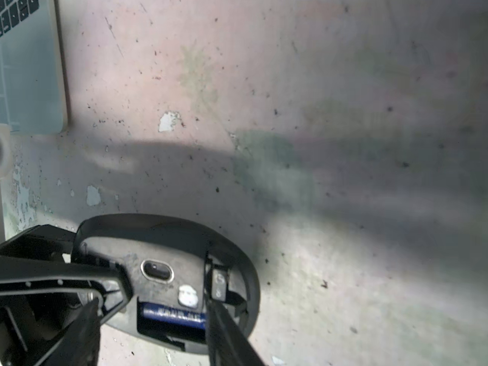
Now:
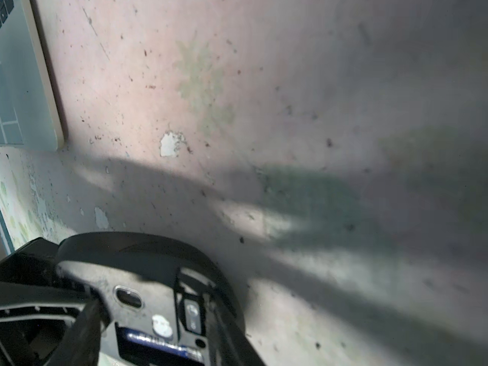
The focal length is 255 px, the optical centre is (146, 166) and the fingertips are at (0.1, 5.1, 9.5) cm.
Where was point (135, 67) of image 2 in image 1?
[145, 63]
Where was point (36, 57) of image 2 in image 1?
[54, 51]
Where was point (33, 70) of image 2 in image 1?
[49, 62]
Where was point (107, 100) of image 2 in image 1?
[116, 89]
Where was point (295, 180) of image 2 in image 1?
[255, 139]
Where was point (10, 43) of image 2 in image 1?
[28, 38]
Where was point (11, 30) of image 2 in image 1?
[30, 28]
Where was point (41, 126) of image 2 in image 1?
[47, 111]
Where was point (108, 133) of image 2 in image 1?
[113, 116]
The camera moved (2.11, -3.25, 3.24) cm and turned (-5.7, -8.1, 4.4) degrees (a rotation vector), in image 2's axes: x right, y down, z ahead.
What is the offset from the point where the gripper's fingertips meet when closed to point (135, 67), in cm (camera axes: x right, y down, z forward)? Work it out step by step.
In image 1: (145, 63)
Lens distortion: small
With the camera's turn undone = (145, 63) rotated by (5.7, 8.1, -4.4) degrees = (173, 30)
Parallax in x = 173 - 135 = 38 px
Pixels from centre = 173 - 146 = 27 px
Depth = (focal length × move right - pixels from centre × move ahead) / parallax = (255 × 2.11 - 27 × 3.24) / 38 = (538.05 - 87.48) / 38 = 450.57 / 38 = 11.9 cm
Right of the camera ≈ -0.5 cm
Down from the camera ≈ -4.3 cm
From the fingertips = (right, down, depth) - fingertips = (-0.5, -4.3, 11.9) - (0.1, 5.1, 9.5) = (-0.6, -9.4, 2.4) cm
Between the fingers? no
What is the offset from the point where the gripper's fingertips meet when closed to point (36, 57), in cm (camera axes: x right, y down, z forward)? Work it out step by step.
In image 1: (54, 51)
Lens distortion: small
With the camera's turn undone = (54, 51) rotated by (5.7, 8.1, -4.4) degrees = (80, 31)
Parallax in x = 80 - 36 = 44 px
Pixels from centre = 80 - 146 = -66 px
Depth = (focal length × move right - pixels from centre × move ahead) / parallax = (255 × 2.11 - (-66) × 3.24) / 44 = (538.05 - (-213.84)) / 44 = 751.89 / 44 = 17.1 cm
Right of the camera ≈ -7.4 cm
Down from the camera ≈ -6.8 cm
From the fingertips = (right, down, depth) - fingertips = (-7.4, -6.8, 17.1) - (0.1, 5.1, 9.5) = (-7.5, -11.9, 7.6) cm
Between the fingers? no
